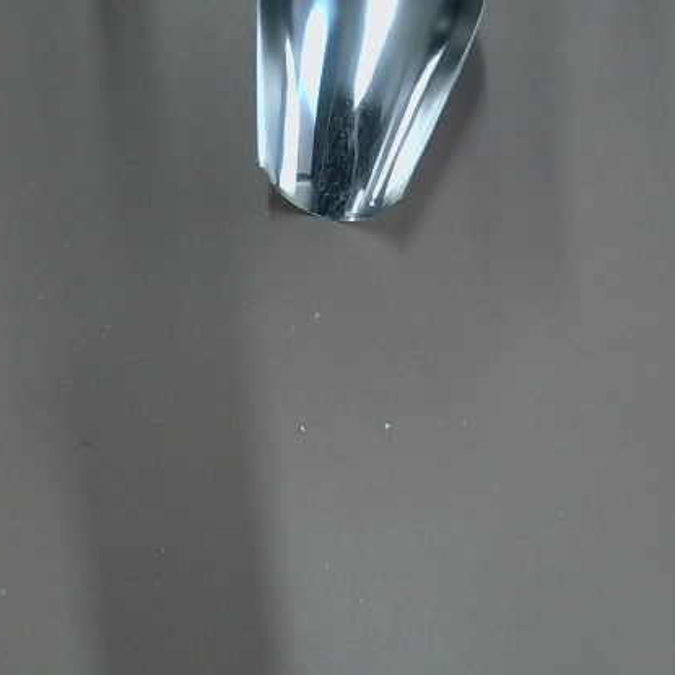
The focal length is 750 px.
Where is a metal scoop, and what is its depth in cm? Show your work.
Location: (355, 98)
Edge pixels: (256, 111), (443, 111)
Apparent size = 443 - 256 = 187 px
Physical size ~ 8.3 cm
Depth = focal length * physical size / apparent size = 750 * 8.3 / 187 = 33.3 cm
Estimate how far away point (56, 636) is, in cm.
37.4
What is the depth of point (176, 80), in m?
0.360
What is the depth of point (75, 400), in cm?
36.8
